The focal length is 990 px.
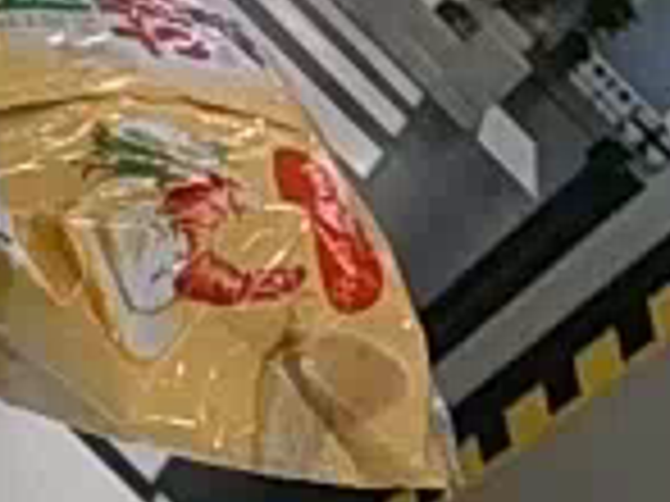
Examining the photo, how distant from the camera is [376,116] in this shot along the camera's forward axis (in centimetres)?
488.9

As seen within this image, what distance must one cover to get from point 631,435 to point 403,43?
4.870 metres

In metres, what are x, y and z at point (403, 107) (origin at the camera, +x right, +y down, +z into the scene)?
(0.357, -0.795, 5.551)

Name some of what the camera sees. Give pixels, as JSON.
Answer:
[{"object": "snack bag", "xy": [157, 221]}]

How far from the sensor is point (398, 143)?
491.2 cm

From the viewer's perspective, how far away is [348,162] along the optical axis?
13.219ft

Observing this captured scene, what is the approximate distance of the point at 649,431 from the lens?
2175 millimetres

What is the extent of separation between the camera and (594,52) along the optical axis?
47.698ft

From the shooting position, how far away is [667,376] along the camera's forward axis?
7.046 feet

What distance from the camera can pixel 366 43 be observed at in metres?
6.081

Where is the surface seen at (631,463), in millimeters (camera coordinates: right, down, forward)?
(623, 453, 2196)

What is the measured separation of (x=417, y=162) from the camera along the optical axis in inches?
194.09
